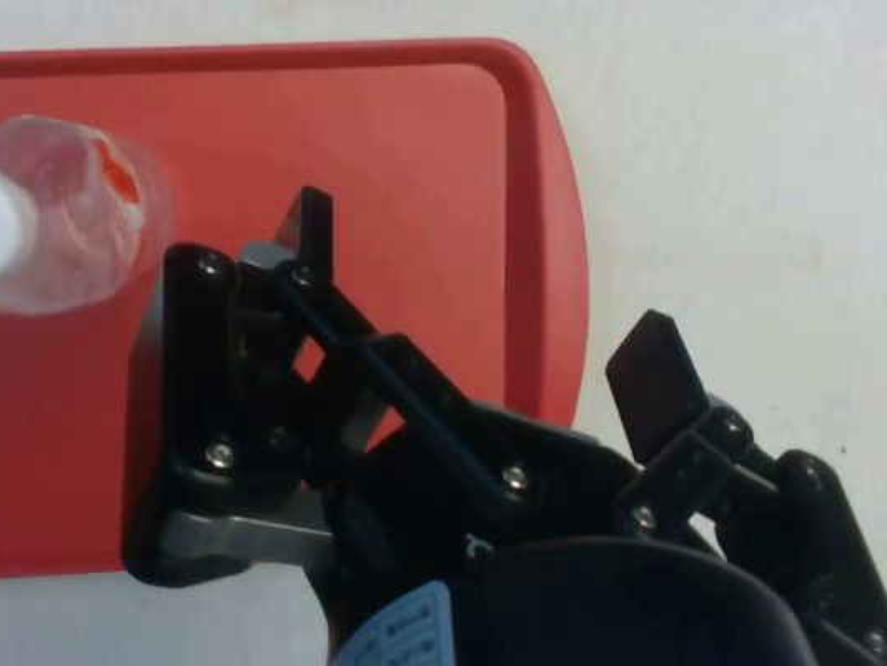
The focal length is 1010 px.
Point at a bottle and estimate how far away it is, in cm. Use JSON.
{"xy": [42, 215], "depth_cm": 30.8}
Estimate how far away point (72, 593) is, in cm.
55.3
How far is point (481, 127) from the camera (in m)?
0.510
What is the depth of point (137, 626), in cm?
55.8
